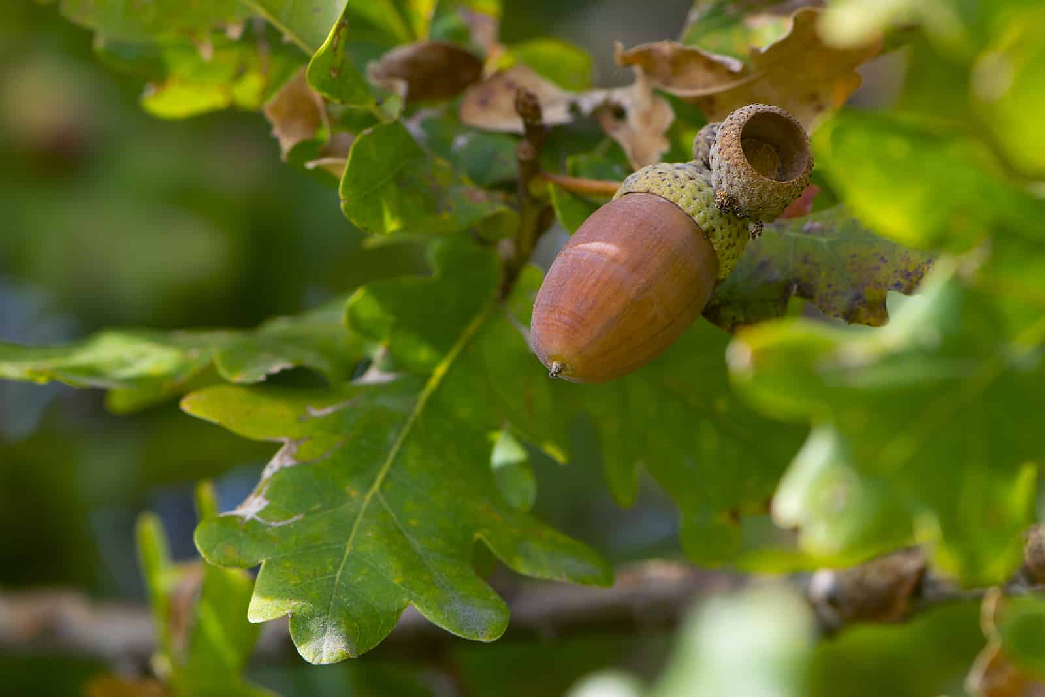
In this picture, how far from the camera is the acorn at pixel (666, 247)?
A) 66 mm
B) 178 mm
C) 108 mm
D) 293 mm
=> B
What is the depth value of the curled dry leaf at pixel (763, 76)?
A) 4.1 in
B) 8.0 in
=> B
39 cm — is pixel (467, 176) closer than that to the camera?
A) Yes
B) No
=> A
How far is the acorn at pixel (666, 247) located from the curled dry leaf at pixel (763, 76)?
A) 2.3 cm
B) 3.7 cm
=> B
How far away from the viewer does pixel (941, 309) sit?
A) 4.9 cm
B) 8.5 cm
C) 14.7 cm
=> C
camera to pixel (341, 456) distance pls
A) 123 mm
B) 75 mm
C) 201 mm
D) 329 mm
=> C
